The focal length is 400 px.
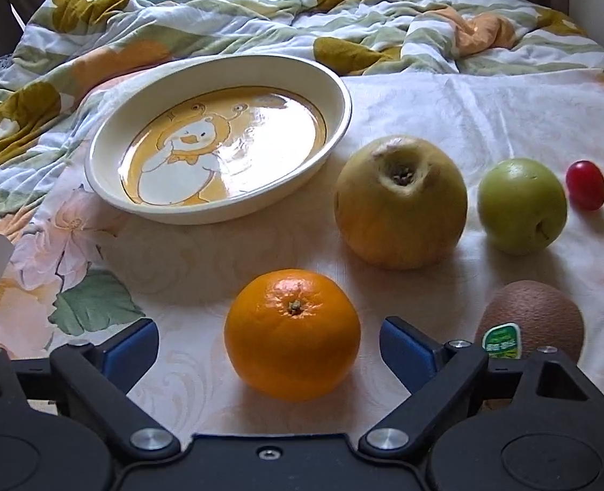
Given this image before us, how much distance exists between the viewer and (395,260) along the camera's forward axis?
0.193 metres

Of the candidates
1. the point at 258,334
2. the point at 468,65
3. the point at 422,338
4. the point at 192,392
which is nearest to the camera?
the point at 422,338

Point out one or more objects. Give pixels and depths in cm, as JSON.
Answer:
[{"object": "green apple", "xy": [522, 206], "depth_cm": 18.1}, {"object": "rumpled quilt", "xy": [1, 115], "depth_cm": 70.2}, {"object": "orange", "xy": [292, 334], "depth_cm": 14.7}, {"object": "cloth-covered desk", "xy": [457, 115], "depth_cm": 29.1}]

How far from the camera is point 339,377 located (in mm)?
156

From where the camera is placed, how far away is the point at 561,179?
23.9 cm

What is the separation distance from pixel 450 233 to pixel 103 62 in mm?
847

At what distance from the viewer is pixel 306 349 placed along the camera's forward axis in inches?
5.75

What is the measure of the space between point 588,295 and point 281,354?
17.6 centimetres

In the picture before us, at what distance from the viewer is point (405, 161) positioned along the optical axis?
0.599 feet

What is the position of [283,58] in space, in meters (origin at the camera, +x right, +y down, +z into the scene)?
(-0.014, -0.157, 0.312)

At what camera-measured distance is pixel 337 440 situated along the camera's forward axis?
64 millimetres

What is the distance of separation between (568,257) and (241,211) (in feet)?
0.646

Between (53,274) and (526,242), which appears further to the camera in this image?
(53,274)

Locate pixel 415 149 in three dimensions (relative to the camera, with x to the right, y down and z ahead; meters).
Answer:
(0.055, -0.045, 0.183)

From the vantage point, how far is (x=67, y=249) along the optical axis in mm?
245

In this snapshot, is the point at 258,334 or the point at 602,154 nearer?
the point at 258,334

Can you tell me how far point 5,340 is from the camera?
7.80 inches

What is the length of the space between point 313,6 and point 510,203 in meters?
0.981
